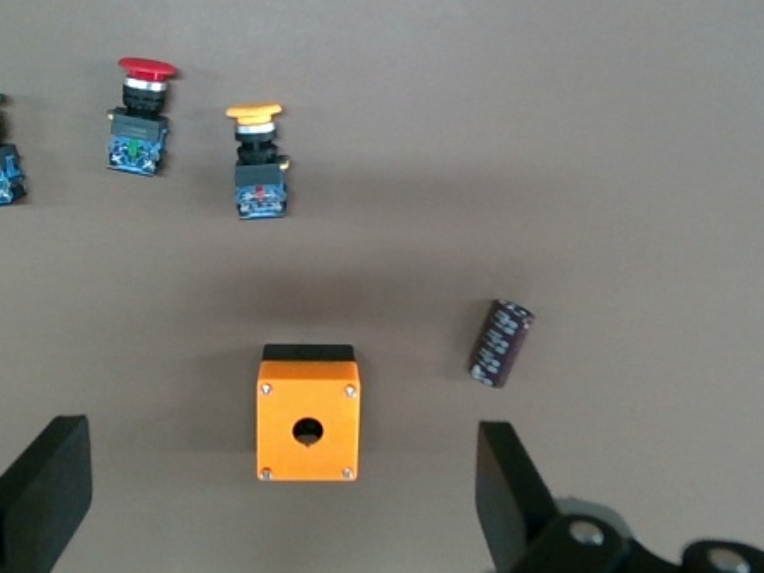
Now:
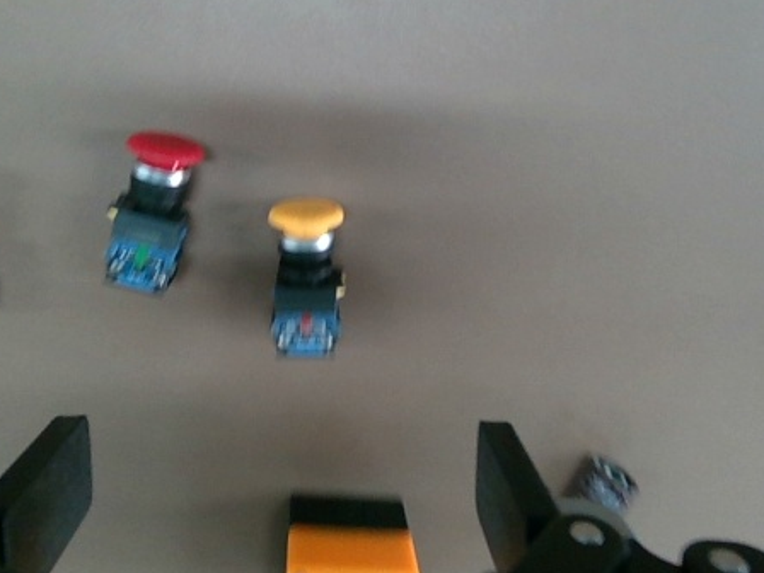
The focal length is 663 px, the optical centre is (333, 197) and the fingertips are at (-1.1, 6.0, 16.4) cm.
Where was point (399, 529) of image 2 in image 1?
[347, 360]
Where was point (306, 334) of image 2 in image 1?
[260, 201]
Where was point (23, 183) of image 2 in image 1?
[43, 106]
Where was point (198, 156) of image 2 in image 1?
[172, 71]
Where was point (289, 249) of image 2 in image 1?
[241, 133]
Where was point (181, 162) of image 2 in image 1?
[160, 74]
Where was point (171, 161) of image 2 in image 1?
[152, 73]
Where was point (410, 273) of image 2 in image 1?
[339, 154]
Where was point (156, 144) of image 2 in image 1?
[140, 63]
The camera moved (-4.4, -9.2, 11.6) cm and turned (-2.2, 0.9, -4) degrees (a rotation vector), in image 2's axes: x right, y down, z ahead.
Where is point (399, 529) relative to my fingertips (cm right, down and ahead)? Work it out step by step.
In image 1: (347, 360)
Lens distortion: small
Without the rotation = (347, 360) rotated by (2.2, -0.9, 4) degrees = (326, 333)
Parallax in y = 333 − 529 = -196 px
Pixels from centre = 333 − 197 = 136 px
Depth = (focal length × move down − pixels from centre × move ahead) / parallax = (663 × (-9.2) − 136 × 11.6) / (-196) = (-6099.6 − 1577.6) / (-196) = -7677.2 / (-196) = 39.2 cm
Right of the camera ≈ 4.0 cm
Down from the camera ≈ 19.9 cm
From the fingertips = (right, down, depth) − fingertips = (4.0, 19.9, 39.2) − (-1.1, 6.0, 16.4) = (5.1, 13.9, 22.8) cm
Would the fingertips close on that exact spot? no
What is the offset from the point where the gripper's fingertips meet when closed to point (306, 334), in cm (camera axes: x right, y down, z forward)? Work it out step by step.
In image 1: (260, 201)
Lens distortion: small
Without the rotation = (260, 201) rotated by (2.2, -0.9, 4) degrees = (250, 170)
Parallax in y = 170 − 334 = -164 px
Pixels from centre = 170 − 197 = -27 px
Depth = (focal length × move down − pixels from centre × move ahead) / parallax = (663 × (-9.2) − (-27) × 11.6) / (-164) = (-6099.6 − (-313.2)) / (-164) = -5786.4 / (-164) = 35.3 cm
Right of the camera = (x − centre x) × depth / focal length = (306 − 333) × 35.3 / 663 = -1.4 cm
Down from the camera = (y − centre y) × depth / focal length = (334 − 197) × 35.3 / 663 = 7.3 cm
From the fingertips = (right, down, depth) − fingertips = (-1.4, 7.3, 35.3) − (-1.1, 6.0, 16.4) = (-0.3, 1.3, 18.9) cm
Would the fingertips close on that exact spot? no
